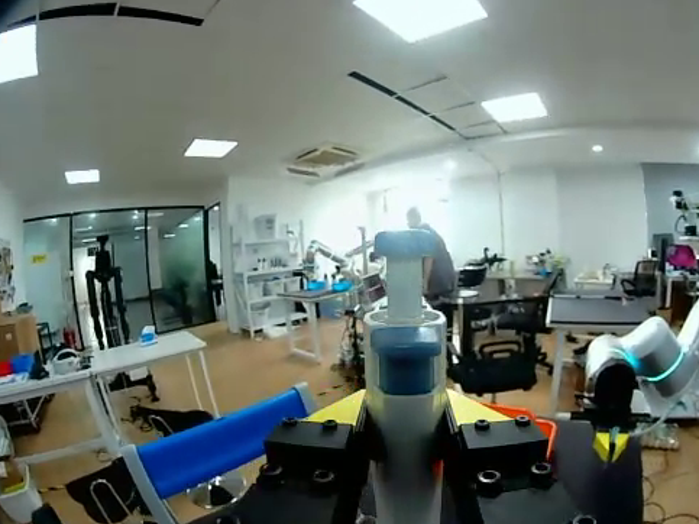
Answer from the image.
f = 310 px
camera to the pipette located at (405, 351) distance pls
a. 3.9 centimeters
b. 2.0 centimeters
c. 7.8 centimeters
c.
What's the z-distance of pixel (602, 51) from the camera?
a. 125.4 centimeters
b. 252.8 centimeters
a.
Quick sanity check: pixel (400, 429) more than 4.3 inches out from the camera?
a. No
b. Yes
a.
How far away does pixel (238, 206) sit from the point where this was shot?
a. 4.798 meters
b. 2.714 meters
a.
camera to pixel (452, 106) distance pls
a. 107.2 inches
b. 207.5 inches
a.
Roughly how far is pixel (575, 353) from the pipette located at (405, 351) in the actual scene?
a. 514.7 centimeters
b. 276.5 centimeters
b.
